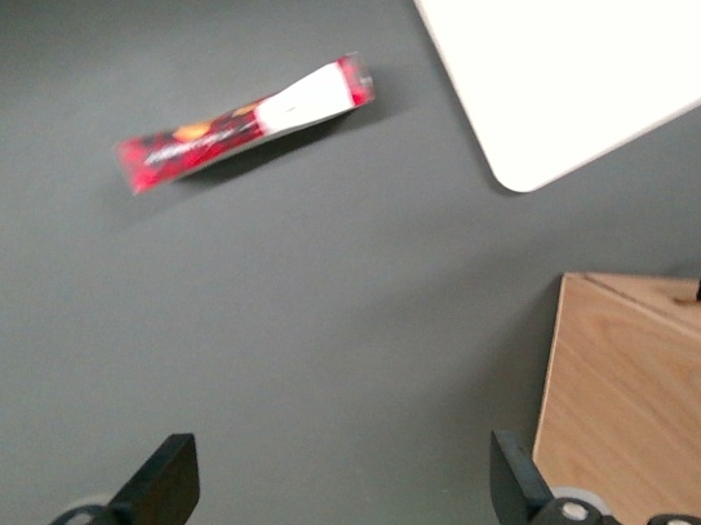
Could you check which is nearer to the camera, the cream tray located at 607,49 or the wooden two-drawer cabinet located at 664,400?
The wooden two-drawer cabinet

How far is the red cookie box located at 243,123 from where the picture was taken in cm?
Around 40.7 centimetres

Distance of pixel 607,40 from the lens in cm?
Around 51.0 centimetres

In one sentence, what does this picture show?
A gray surface holds a slim red package, a white flat object with a rounded corner and a wooden box-like object, with a gripper's black fingers at the bottom edge.

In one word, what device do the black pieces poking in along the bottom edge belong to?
Gripper

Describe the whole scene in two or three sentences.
A plain gray surface fills most of the view, with a slim, blurry red package with a white patch lying at the upper left. A bright white object with a rounded corner enters from the upper right, and a light wooden box-like object stands at the lower right. Black gripper fingers reach in from the bottom edge.

